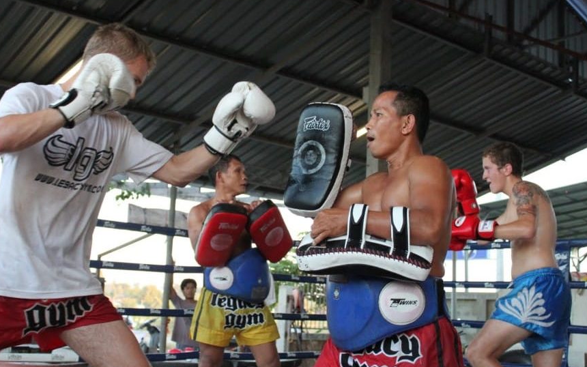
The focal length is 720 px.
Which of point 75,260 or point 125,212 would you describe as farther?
point 125,212

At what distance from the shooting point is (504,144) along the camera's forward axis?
13.2ft

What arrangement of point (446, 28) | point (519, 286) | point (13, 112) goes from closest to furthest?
point (13, 112) → point (519, 286) → point (446, 28)

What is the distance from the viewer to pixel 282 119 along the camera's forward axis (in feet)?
35.6

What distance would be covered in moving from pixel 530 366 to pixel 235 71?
563 centimetres

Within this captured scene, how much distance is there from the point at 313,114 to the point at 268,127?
8.67m

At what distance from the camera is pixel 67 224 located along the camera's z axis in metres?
2.25

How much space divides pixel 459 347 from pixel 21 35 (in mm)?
7030

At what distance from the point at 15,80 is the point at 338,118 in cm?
733

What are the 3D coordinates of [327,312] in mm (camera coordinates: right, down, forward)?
(113, 432, 2419)

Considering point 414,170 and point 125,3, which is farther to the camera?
point 125,3

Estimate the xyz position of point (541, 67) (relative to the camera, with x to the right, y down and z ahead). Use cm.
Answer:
(387, -180, 1129)

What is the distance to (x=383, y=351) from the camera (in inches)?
87.9

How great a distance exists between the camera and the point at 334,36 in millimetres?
9120

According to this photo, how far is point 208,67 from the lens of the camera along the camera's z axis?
9.27 meters

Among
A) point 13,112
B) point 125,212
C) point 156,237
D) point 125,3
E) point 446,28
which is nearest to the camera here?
point 13,112

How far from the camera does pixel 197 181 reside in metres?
12.5

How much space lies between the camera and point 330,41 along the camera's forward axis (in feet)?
30.1

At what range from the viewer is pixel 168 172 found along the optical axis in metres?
2.59

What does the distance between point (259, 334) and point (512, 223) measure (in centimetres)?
152

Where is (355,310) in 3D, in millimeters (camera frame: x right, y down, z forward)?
(193, 395, 2257)

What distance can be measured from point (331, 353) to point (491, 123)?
10846mm

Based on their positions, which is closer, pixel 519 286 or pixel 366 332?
pixel 366 332
